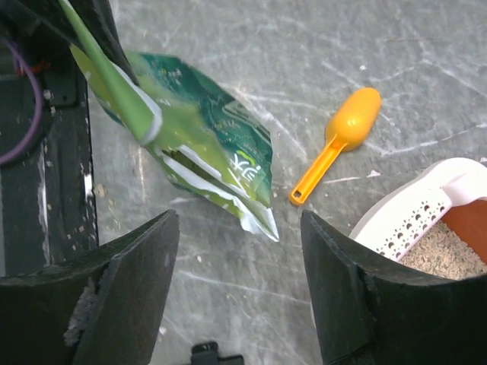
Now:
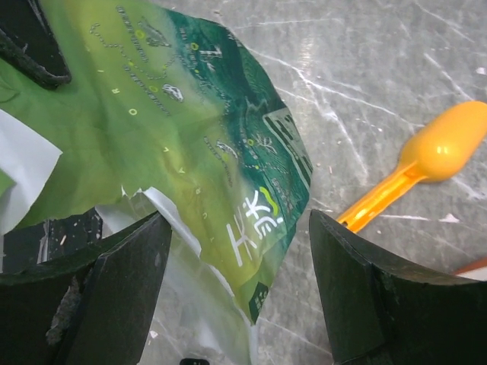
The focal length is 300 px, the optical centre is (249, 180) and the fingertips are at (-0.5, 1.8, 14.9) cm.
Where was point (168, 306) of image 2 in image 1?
[172, 301]
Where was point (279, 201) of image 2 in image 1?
[253, 155]
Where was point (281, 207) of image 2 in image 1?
[256, 159]
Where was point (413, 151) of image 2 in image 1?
[332, 128]
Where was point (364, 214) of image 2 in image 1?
[310, 183]
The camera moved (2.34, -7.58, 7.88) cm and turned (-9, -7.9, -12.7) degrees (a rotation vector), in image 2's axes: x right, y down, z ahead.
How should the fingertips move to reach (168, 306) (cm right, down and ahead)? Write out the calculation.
In image 1: (172, 301)
Lens distortion: small
Corrected for the turn = (172, 301) rotated by (9, 7.9, 12.7) degrees = (199, 233)
Disparity in y = 233 - 306 = -73 px
Pixels from centre = 233 - 180 = 53 px
Depth = (focal length * move down - pixels from centre * move ahead) / disparity = (300 * (-7.58) - 53 * 7.88) / (-73) = (-2274 - 417.64) / (-73) = -2691.64 / (-73) = 36.9 cm
Right of the camera ≈ -10.0 cm
Down from the camera ≈ 15.6 cm
Offset = (right, down, depth) - fingertips = (-10.0, 15.6, 36.9) - (-0.5, 1.8, 14.9) = (-9.5, 13.8, 22.0) cm
Between the fingers? no
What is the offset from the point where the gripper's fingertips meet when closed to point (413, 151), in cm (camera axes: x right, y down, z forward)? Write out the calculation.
In image 1: (332, 128)
Lens distortion: small
Corrected for the turn = (332, 128) rotated by (9, 7.9, 12.7) degrees = (398, 100)
Disparity in y = 100 - 151 = -51 px
Pixels from centre = 100 - 180 = -80 px
Depth = (focal length * move down - pixels from centre * move ahead) / disparity = (300 * (-7.58) - (-80) * 7.88) / (-51) = (-2274 - (-630.4)) / (-51) = -1643.6 / (-51) = 32.2 cm
Right of the camera ≈ 17.8 cm
Down from the camera ≈ -3.2 cm
Offset = (right, down, depth) - fingertips = (17.8, -3.2, 32.2) - (-0.5, 1.8, 14.9) = (18.3, -5.0, 17.3) cm
Between the fingers? no
